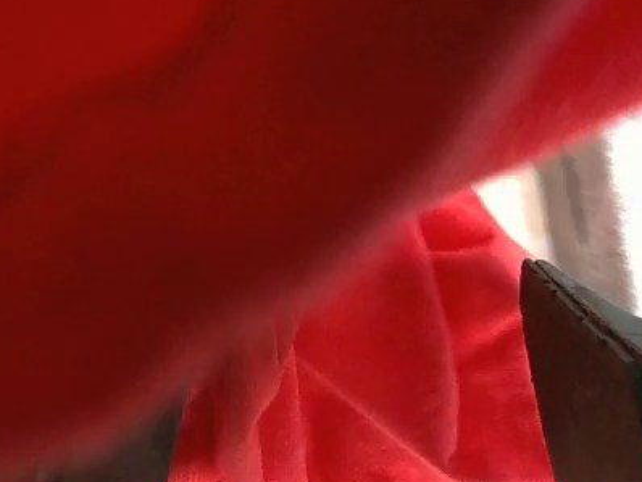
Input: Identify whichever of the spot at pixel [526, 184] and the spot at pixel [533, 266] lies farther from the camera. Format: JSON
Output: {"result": "spot at pixel [526, 184]"}
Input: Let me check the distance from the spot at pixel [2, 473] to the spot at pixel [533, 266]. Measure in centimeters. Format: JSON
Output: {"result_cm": 10.7}
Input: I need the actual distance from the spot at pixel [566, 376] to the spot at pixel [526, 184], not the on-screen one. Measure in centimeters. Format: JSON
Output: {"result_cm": 11.3}
